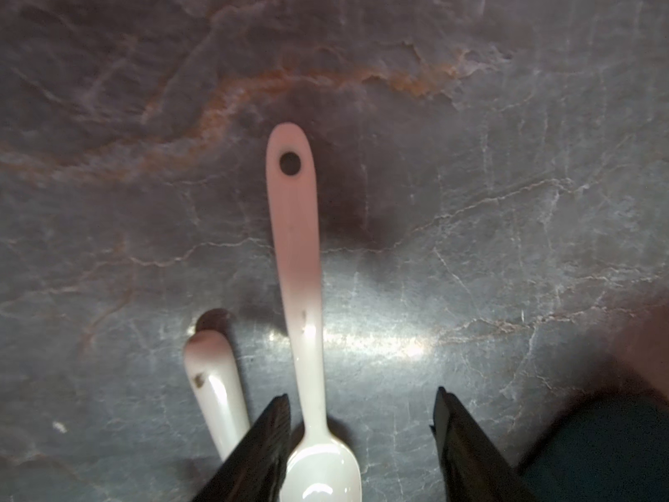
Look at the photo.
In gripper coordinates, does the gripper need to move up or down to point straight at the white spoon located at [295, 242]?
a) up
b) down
a
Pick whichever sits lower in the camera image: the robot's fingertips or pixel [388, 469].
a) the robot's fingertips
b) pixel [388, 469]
b
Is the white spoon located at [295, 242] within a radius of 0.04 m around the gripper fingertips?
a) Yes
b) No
b
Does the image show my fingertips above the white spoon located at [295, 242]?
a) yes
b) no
b
